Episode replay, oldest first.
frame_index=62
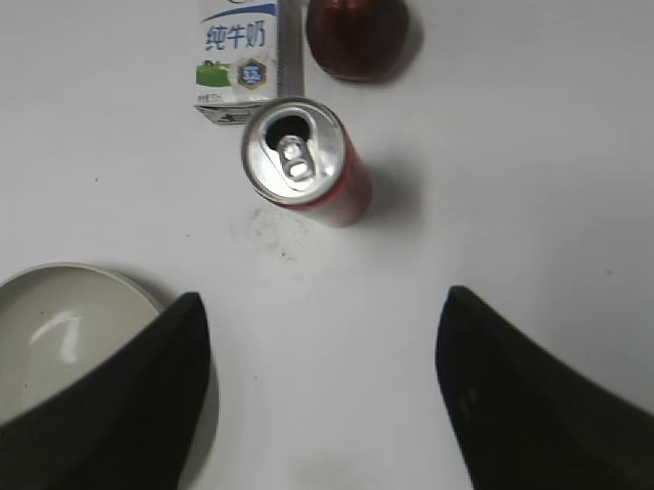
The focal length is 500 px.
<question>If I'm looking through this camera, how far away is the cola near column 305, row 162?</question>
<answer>Estimated at 23.8 cm.</answer>
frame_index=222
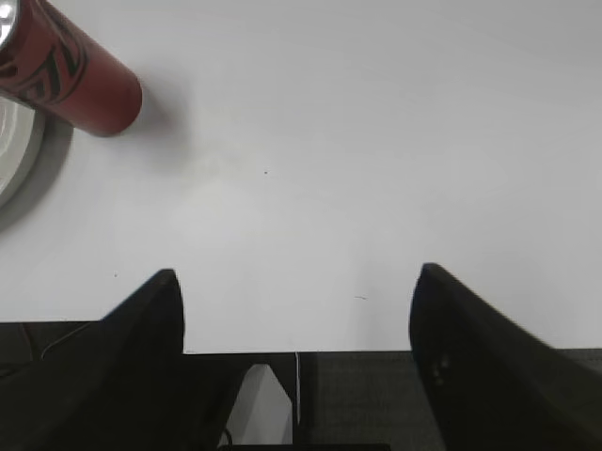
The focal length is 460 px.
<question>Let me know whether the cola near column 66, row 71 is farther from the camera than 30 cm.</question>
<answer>no</answer>
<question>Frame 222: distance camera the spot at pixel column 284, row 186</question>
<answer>Somewhere near 33.1 cm.</answer>
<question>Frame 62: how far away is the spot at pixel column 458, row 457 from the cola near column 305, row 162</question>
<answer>Just about 24.3 cm.</answer>
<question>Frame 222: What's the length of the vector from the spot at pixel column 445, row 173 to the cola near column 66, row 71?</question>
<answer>It's about 24.4 cm.</answer>
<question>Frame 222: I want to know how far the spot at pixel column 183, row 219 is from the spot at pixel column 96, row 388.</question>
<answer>I get 26.8 cm.</answer>
